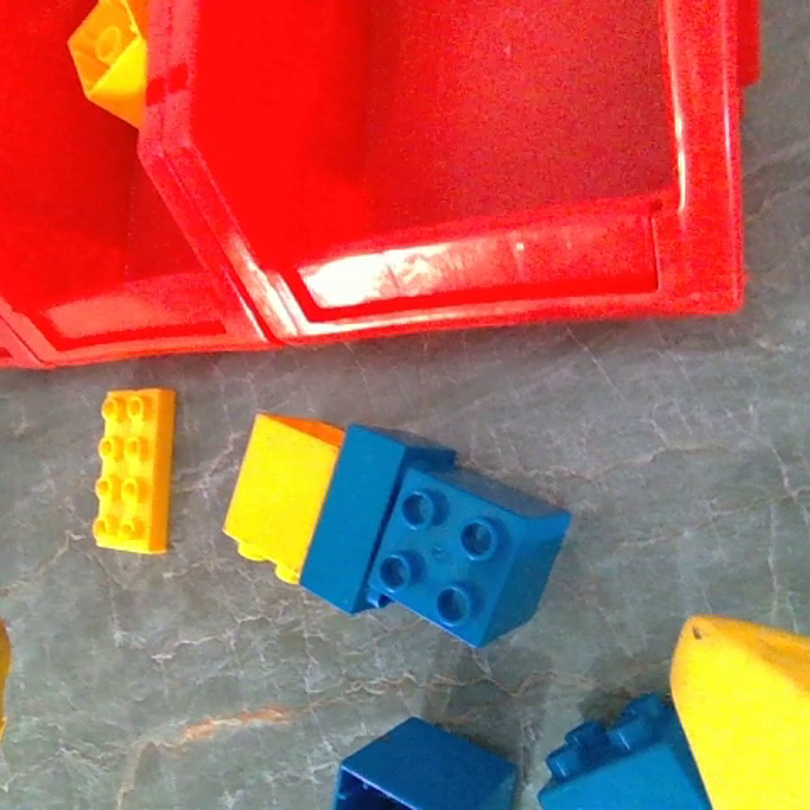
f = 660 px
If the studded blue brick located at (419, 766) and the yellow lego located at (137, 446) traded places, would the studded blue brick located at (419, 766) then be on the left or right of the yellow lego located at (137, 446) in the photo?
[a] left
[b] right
[a]
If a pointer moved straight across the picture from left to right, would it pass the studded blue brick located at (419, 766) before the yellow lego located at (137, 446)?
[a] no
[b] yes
[a]
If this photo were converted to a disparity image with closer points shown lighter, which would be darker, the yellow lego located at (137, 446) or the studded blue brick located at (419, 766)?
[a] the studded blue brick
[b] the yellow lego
[b]
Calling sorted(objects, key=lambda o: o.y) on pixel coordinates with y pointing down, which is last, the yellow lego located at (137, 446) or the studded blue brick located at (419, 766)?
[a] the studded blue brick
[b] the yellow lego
[a]
